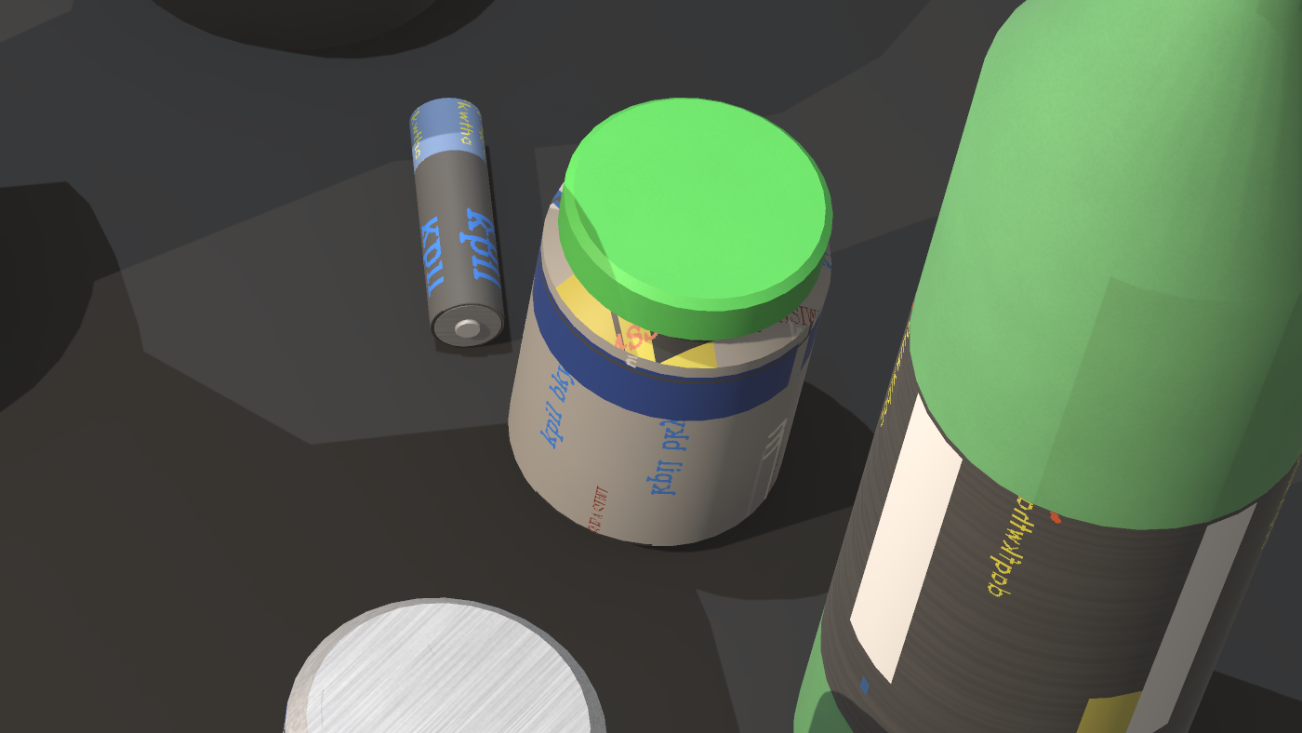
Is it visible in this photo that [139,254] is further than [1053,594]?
Yes

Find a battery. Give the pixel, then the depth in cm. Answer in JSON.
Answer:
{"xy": [457, 223], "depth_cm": 121.1}

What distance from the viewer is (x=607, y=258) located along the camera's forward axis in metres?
1.109

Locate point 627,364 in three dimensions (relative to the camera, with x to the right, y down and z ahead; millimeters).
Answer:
(-5, -1, 1123)

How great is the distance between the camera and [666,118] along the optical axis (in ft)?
3.727

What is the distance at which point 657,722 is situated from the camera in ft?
3.785

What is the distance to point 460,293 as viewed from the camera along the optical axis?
1.199 meters

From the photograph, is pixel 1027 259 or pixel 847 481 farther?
pixel 847 481

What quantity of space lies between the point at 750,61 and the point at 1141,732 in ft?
0.868

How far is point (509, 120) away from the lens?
1.256 metres

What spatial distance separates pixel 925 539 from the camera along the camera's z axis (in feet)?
3.431

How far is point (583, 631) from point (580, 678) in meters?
0.153

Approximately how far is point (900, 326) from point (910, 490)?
0.194 meters

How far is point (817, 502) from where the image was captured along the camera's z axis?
3.930ft

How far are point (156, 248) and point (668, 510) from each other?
0.150m

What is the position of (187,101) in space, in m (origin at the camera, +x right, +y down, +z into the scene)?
(-0.117, -0.067, 1.246)

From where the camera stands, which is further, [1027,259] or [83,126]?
[83,126]

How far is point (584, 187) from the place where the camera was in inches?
44.11
